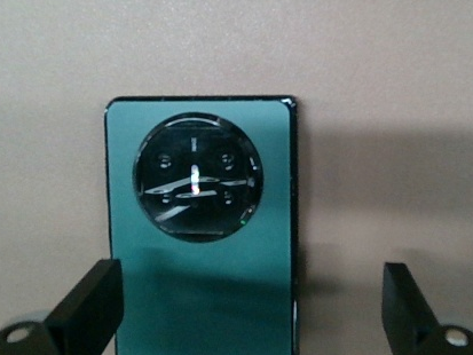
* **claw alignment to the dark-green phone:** 0.02 m left, then 0.01 m up
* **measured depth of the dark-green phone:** 0.16 m
